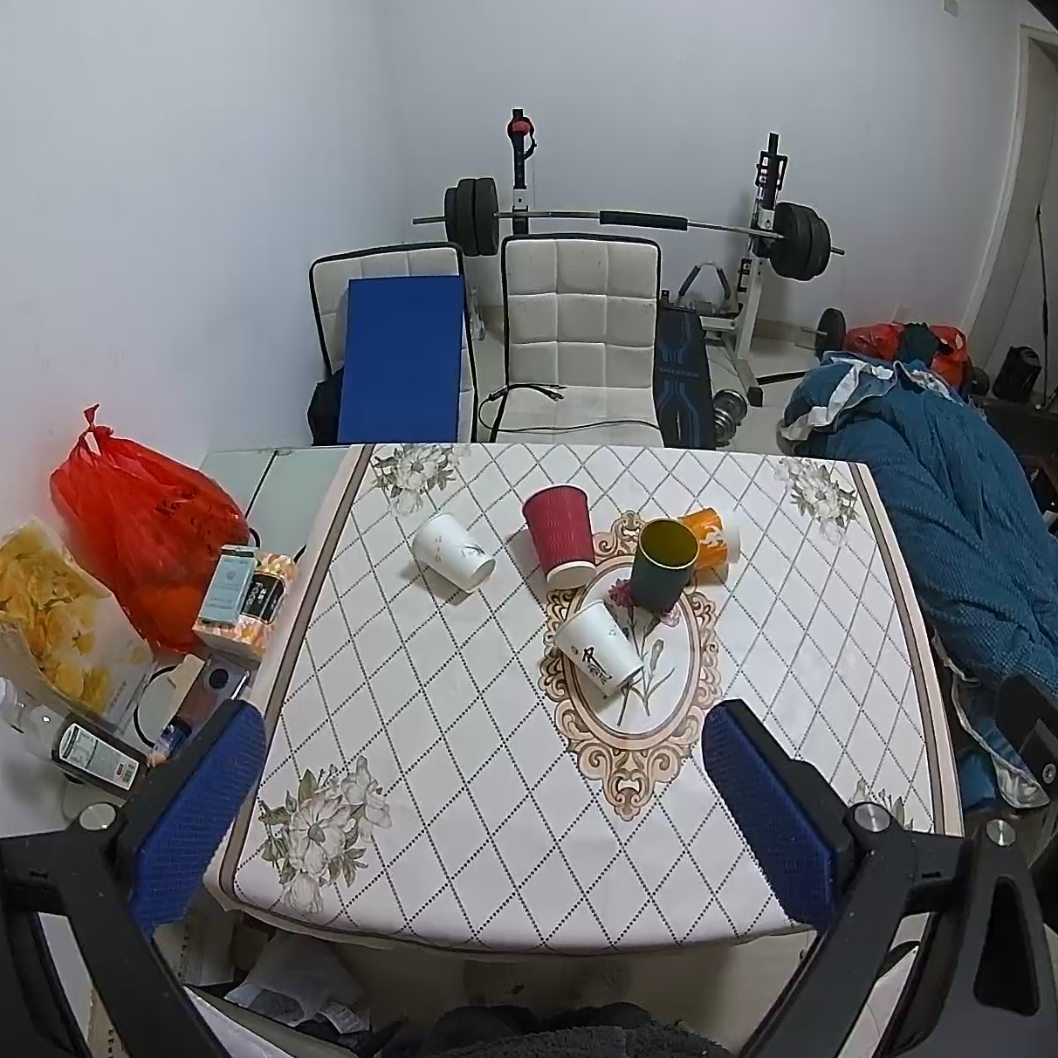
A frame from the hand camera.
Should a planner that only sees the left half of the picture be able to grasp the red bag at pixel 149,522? yes
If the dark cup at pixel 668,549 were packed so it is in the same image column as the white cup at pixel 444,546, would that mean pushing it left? yes
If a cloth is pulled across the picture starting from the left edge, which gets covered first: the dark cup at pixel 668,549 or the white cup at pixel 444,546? the white cup
